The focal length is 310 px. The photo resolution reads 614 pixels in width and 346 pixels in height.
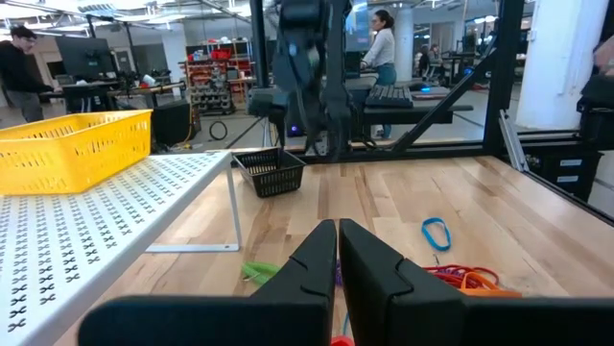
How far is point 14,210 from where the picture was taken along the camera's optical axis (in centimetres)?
26.4

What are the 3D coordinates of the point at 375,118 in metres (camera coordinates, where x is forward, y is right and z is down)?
(1.093, 0.232, -0.202)

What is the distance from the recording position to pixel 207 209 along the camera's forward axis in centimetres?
56.5

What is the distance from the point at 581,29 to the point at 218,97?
4274 mm

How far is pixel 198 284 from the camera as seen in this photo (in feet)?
1.209

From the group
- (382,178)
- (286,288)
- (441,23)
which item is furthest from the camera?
(441,23)

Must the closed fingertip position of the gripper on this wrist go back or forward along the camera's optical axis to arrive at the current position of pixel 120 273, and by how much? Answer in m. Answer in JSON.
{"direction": "forward", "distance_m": 0.081}

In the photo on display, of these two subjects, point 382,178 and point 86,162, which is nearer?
point 86,162

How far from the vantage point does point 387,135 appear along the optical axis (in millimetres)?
1113

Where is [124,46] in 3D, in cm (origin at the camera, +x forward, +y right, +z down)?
(395.2, -238.3, -166.4)

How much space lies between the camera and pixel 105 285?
178 millimetres

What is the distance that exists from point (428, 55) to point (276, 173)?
3509mm

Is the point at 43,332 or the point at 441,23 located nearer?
the point at 43,332

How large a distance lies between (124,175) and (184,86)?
13.684 feet

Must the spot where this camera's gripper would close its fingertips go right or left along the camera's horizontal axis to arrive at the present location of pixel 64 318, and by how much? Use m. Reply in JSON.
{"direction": "left", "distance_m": 0.130}

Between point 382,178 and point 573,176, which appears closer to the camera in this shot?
point 382,178

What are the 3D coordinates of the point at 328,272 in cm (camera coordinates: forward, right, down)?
(6.7, 0.4, 2.1)

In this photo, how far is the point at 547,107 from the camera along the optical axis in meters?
3.648

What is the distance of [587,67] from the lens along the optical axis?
3.427 m

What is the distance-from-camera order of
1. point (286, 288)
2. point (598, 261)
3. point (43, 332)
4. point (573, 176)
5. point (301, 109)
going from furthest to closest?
1. point (573, 176)
2. point (301, 109)
3. point (598, 261)
4. point (43, 332)
5. point (286, 288)

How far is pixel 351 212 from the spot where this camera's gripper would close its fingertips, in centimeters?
41.1

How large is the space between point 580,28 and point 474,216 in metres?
4.181

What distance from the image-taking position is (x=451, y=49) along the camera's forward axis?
357.0 centimetres

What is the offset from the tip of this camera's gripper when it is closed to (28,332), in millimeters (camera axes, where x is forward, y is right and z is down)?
(27, -134, 50)

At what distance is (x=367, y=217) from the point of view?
19.52 inches

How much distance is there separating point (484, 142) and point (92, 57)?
4.587 m

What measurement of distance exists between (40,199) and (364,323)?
337 mm
